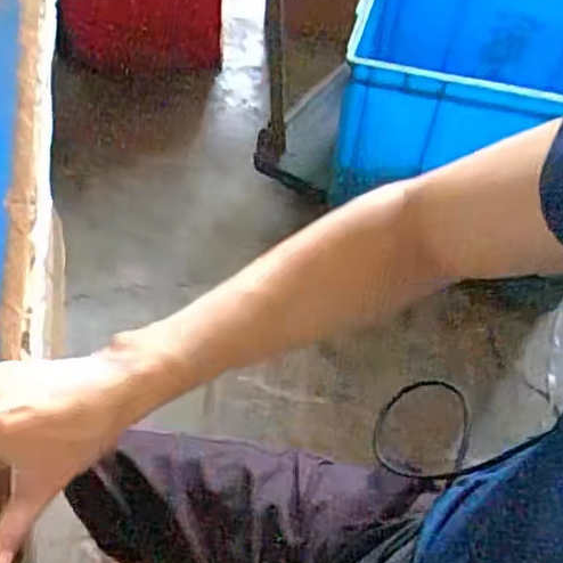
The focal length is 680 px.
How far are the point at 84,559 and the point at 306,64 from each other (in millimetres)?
1539

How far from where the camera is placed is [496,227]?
438 mm

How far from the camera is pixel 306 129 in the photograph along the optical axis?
56.67 inches

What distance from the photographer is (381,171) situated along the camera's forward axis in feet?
4.204

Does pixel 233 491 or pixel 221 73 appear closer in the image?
pixel 233 491

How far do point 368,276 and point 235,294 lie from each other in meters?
0.090

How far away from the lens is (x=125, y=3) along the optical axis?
1.732 meters

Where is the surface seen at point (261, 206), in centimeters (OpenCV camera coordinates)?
(-4.8, -16.1, 151.0)

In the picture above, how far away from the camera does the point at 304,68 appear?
2080 mm

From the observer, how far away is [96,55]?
174.3 centimetres

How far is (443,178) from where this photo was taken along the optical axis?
17.88 inches

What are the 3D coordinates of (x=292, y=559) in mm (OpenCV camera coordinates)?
(9, 247, 585)

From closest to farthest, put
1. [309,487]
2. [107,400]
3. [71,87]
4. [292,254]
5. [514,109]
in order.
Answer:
[107,400] → [292,254] → [309,487] → [514,109] → [71,87]

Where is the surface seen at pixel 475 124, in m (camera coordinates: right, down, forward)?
(0.308, -0.248, 1.144)

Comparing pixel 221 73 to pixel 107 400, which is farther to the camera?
pixel 221 73

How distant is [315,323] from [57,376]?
0.172m

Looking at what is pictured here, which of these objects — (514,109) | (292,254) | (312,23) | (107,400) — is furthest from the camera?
(312,23)

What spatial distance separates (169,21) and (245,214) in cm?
61.8

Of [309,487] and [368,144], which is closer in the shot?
[309,487]

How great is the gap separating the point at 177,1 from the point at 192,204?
0.598 m

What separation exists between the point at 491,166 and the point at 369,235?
84 millimetres

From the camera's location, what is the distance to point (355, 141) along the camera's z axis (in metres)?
1.229

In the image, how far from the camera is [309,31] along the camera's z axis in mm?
2041
